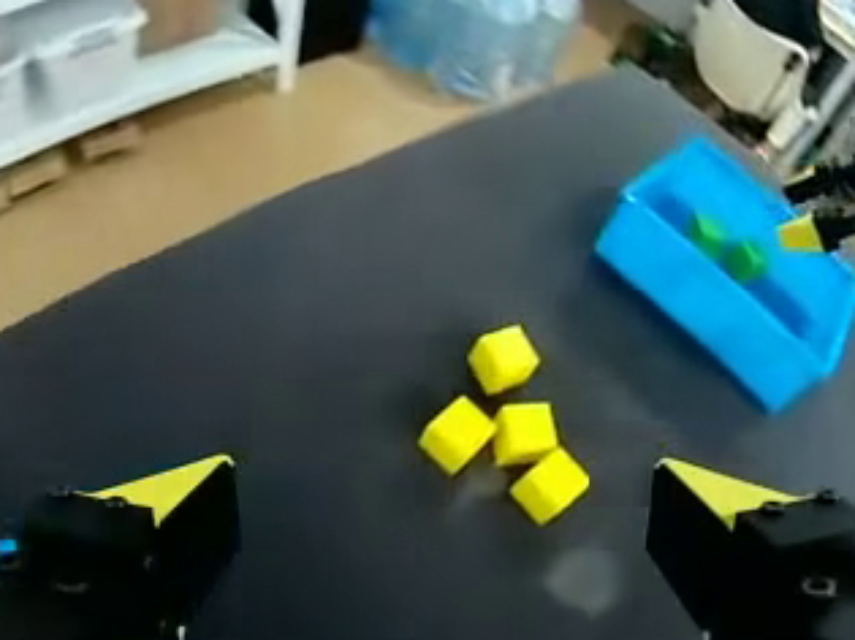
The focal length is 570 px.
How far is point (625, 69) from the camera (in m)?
0.76
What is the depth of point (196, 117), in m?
1.53
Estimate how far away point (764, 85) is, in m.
1.47
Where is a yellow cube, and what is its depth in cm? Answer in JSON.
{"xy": [454, 437], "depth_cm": 31.7}
